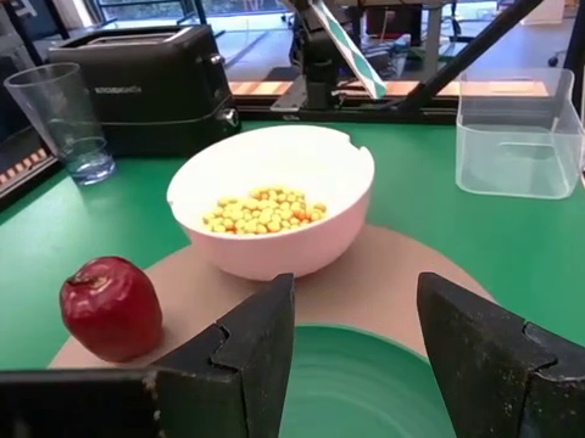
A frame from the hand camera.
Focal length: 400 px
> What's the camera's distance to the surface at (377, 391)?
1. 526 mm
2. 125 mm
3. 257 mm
3.
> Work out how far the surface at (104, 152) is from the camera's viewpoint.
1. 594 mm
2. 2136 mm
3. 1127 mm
1.
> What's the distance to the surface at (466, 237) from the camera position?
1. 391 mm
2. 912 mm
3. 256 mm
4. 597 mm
1.
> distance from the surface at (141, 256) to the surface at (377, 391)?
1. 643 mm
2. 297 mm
2.
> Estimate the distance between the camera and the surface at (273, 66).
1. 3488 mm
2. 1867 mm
1.
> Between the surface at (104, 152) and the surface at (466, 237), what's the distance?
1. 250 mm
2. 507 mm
2.
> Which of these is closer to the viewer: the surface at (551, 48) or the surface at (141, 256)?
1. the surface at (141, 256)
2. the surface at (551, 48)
1.
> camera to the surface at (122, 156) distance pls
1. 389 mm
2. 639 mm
2.
